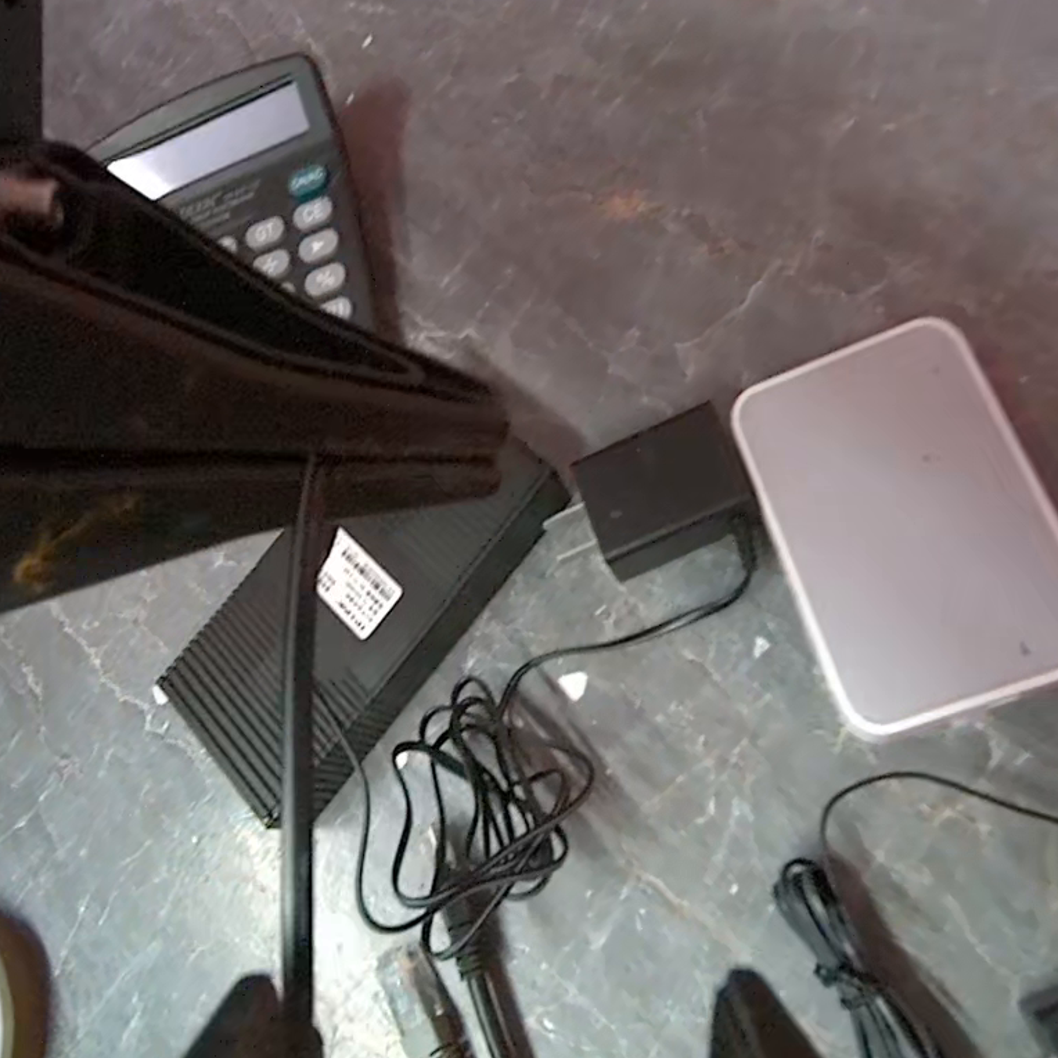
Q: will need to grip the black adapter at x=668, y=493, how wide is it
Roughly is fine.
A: 49 mm
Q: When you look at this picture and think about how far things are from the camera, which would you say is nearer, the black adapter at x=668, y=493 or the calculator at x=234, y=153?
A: the black adapter
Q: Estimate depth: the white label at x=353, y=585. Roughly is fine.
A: 311 mm
